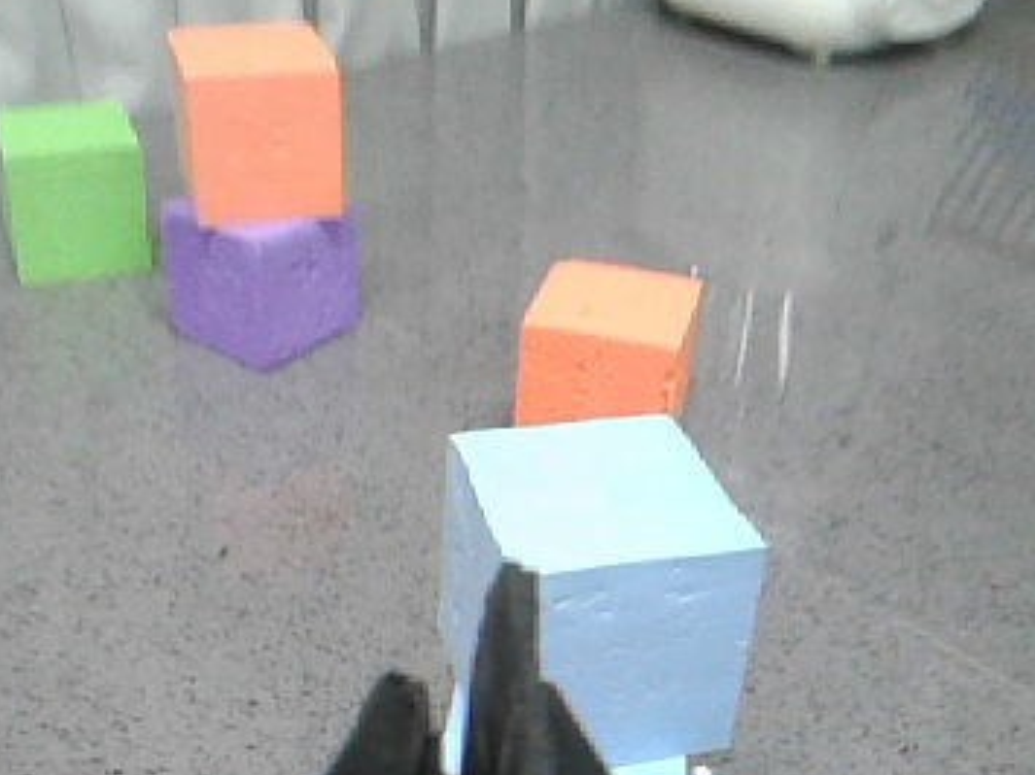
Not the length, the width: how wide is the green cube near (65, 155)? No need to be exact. ~61 mm.
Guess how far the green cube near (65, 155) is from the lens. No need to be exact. ~636 mm.
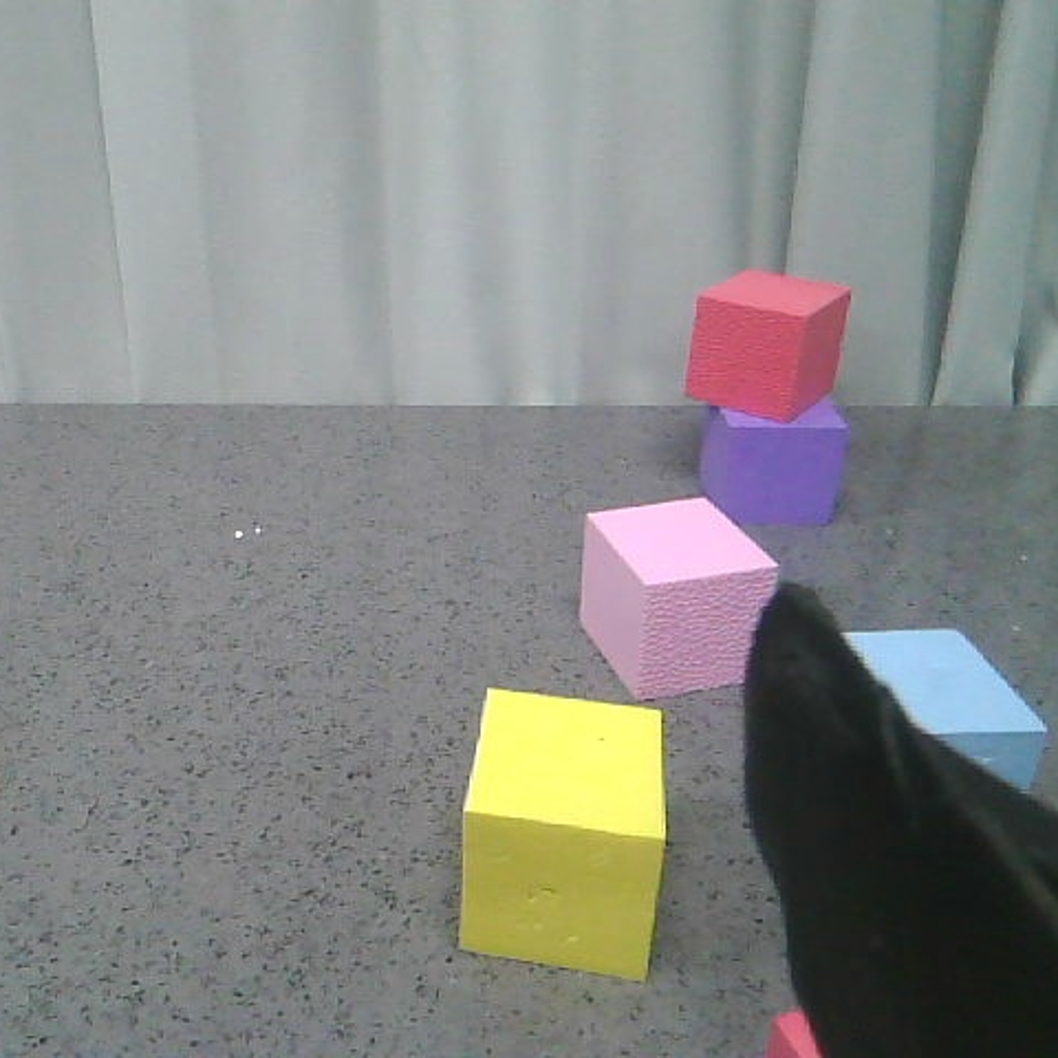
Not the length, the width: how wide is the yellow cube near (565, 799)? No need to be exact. ~59 mm.
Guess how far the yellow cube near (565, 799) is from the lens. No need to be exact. ~330 mm.
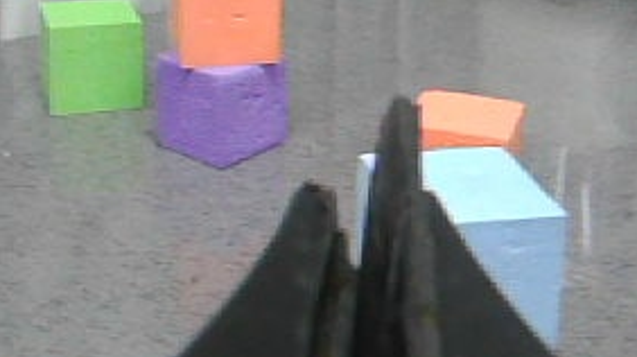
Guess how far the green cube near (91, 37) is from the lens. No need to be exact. ~726 mm.
